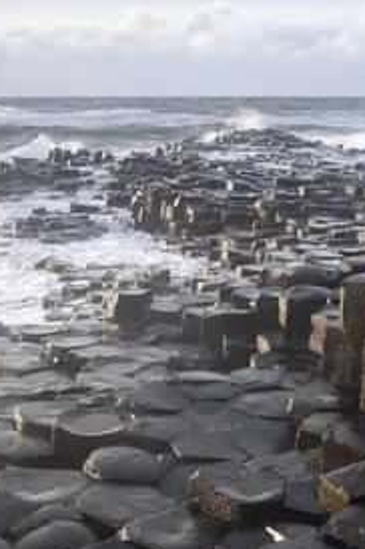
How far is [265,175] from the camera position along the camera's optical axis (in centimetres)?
1833

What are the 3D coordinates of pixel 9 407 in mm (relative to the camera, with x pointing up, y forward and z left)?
(-922, 5905, 1210)

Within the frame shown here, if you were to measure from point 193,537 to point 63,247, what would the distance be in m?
9.03

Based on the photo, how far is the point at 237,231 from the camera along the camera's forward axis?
1206 cm

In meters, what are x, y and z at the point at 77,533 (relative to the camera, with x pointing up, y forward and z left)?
(-1.26, 4.15, 0.51)

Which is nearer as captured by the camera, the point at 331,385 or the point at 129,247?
the point at 331,385

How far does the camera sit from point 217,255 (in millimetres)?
11251

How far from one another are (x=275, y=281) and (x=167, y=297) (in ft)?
4.42

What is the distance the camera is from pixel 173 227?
13.0 meters

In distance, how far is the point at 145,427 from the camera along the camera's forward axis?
17.4 feet

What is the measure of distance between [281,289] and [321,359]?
123 centimetres

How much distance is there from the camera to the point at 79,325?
8.02 metres

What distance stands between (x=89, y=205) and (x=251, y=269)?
8.67 m

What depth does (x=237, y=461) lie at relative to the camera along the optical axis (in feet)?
15.8

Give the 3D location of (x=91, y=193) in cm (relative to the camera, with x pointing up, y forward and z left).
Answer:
(193, 1901, 214)

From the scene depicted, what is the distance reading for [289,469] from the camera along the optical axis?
4.65 m

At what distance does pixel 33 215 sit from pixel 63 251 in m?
3.00

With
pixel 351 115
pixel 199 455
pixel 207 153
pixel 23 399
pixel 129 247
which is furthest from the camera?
pixel 351 115

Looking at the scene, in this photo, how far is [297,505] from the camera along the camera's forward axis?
417 centimetres

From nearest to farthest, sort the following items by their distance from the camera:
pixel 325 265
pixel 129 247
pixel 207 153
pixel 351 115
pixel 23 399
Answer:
pixel 23 399
pixel 325 265
pixel 129 247
pixel 207 153
pixel 351 115

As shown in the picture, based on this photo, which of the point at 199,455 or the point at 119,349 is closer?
the point at 199,455

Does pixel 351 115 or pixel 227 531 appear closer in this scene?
pixel 227 531

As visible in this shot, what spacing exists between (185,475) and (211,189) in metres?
10.8
